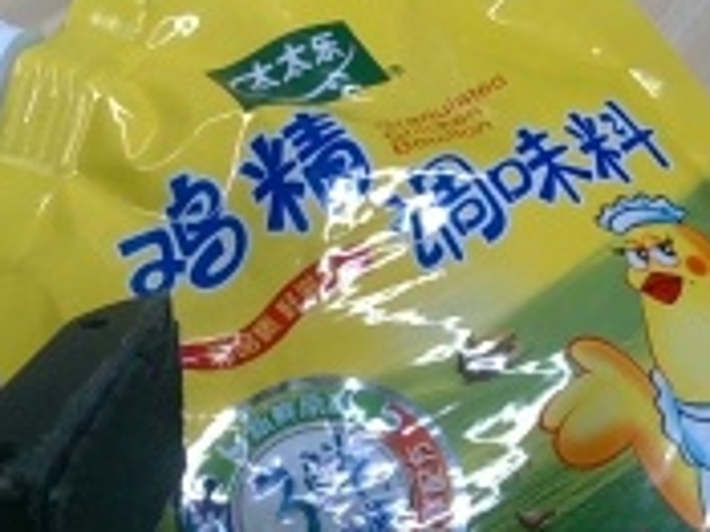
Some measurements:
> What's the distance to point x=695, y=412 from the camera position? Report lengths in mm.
Approximately 138 mm.
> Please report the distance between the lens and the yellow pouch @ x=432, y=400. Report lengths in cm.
Approximately 13.9 cm.
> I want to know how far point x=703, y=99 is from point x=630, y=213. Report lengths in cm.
Approximately 4.5 cm.
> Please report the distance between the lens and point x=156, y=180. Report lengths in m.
Approximately 0.164 m.
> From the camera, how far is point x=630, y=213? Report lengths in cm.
Approximately 15.9 cm.
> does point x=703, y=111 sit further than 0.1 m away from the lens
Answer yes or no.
Yes.
